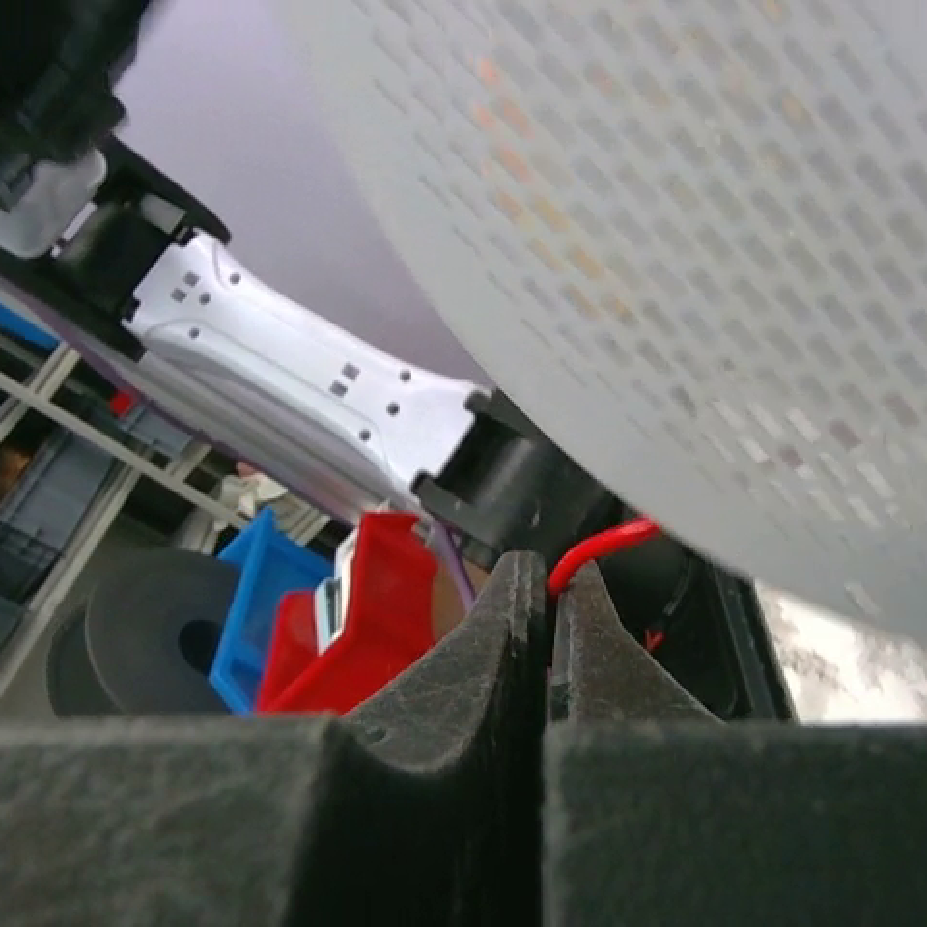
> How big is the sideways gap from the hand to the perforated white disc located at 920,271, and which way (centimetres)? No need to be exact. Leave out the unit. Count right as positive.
4
